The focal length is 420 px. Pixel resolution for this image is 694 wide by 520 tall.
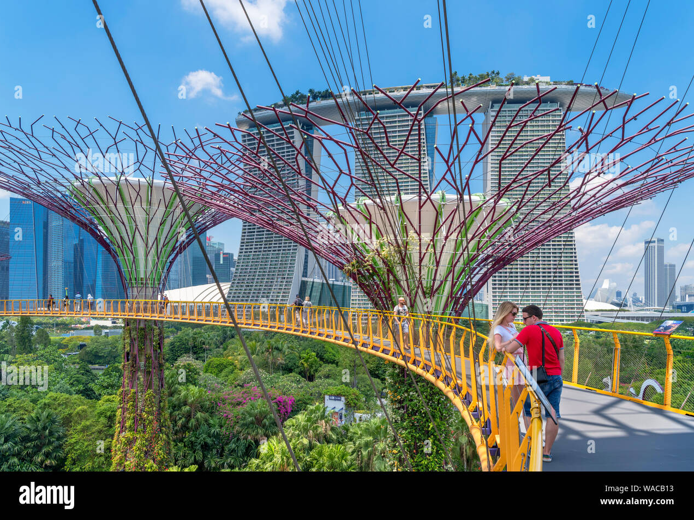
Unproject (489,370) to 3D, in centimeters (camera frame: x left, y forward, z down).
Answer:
(-132, 392, 102)

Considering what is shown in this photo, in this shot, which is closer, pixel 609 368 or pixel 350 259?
pixel 609 368

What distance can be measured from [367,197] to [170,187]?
8.82 metres

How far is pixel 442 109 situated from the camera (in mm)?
59736

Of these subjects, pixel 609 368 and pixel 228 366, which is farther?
pixel 228 366

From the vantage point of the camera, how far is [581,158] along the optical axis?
914 centimetres

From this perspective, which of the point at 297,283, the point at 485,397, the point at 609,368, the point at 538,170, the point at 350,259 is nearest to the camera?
the point at 485,397

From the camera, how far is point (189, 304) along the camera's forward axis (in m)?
14.3

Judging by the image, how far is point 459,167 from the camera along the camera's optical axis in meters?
5.05

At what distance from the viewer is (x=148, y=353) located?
1654cm

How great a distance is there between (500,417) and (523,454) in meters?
0.77

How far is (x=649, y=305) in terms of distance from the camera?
72.2 m

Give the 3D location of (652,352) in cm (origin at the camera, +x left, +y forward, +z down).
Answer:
(-455, 631, 139)

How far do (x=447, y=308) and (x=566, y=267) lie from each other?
147ft

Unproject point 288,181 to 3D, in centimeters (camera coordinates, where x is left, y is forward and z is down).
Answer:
(252, 1832, -341)

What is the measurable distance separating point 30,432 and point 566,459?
951 inches

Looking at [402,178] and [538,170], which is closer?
[538,170]

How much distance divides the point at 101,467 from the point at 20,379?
20.2m

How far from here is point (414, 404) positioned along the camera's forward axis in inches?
423

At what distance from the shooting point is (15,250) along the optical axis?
67.8 metres

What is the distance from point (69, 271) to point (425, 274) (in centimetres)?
7607

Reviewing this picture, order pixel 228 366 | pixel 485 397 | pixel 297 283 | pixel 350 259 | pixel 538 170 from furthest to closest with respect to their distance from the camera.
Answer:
pixel 297 283, pixel 228 366, pixel 350 259, pixel 538 170, pixel 485 397

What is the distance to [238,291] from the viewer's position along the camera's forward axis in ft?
213
